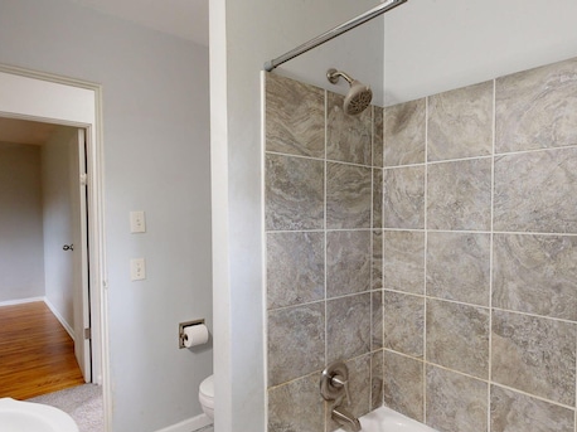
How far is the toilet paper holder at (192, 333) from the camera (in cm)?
208.0
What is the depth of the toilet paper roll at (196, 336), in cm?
207.2
